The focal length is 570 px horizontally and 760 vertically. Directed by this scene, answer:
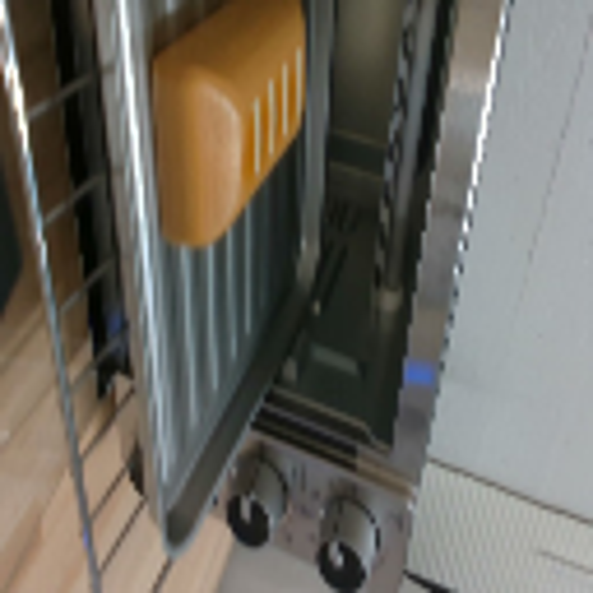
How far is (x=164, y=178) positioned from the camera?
0.715ft

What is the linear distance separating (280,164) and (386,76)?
0.197m

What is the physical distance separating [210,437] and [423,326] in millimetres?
122

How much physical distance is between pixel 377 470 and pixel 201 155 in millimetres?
189

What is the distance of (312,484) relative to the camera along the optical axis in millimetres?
349

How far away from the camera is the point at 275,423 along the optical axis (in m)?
0.353

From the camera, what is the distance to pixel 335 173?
521 mm

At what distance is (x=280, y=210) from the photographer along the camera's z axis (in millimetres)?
357

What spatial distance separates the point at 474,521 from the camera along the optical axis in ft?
2.751

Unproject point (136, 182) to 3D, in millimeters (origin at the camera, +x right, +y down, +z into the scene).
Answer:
(-57, -30, 204)

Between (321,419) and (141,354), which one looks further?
(321,419)

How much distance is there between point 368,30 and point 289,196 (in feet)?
0.615

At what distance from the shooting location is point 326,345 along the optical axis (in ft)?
1.272

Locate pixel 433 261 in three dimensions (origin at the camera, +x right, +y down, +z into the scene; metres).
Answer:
(0.067, -0.012, 0.283)

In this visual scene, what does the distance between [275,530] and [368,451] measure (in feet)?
0.259

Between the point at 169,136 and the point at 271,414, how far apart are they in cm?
17.7

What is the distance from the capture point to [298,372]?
0.369 m

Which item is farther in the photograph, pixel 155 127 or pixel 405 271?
pixel 405 271

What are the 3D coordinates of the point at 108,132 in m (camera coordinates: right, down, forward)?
(-0.063, -0.041, 0.194)

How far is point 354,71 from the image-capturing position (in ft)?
1.664

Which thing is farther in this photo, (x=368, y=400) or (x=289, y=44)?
(x=368, y=400)
